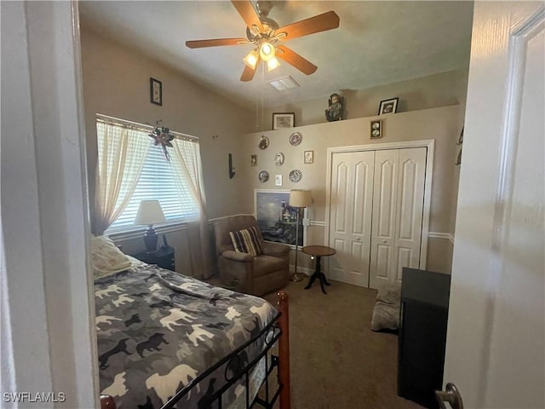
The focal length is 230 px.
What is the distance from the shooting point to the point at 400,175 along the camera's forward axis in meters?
3.08

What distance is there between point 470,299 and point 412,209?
2.86 m

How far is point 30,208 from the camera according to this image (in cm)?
28

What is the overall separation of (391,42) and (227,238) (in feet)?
9.95

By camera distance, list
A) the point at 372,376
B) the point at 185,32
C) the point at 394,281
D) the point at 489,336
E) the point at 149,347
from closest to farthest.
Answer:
the point at 489,336 < the point at 149,347 < the point at 372,376 < the point at 185,32 < the point at 394,281

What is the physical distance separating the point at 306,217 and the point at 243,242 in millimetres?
1101

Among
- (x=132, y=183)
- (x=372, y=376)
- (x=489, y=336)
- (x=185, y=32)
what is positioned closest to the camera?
(x=489, y=336)

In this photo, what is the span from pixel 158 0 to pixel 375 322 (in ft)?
11.5

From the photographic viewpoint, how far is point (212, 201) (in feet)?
12.3

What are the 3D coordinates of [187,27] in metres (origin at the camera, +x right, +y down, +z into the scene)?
(-0.79, -1.64, 2.15)

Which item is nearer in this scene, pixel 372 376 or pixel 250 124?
pixel 372 376

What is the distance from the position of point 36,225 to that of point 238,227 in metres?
3.36

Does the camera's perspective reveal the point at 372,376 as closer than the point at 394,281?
Yes

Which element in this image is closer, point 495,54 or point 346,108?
point 495,54

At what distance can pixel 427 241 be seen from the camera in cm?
296

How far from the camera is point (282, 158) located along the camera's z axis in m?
3.93

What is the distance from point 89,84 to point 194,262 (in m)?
2.41

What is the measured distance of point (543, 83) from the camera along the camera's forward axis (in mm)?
375

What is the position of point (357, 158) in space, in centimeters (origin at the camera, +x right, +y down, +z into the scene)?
(122, -67, 334)

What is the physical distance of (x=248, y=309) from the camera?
1401mm

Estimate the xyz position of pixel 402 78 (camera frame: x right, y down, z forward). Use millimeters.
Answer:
(1769, -1711, 3150)

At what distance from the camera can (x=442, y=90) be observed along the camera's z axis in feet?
9.80

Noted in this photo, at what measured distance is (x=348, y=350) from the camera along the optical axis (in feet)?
6.89
